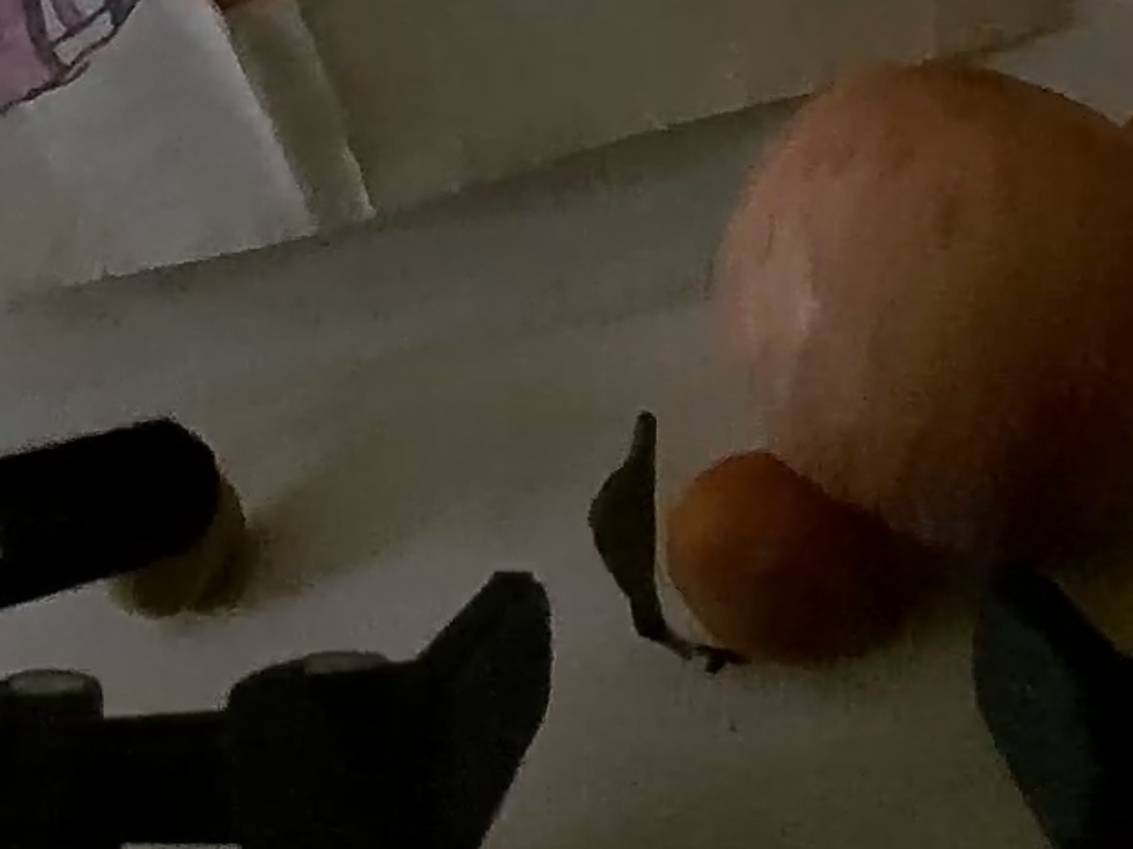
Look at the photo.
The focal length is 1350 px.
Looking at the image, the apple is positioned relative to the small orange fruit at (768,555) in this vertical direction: up.
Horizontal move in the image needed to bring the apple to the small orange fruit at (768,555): left.
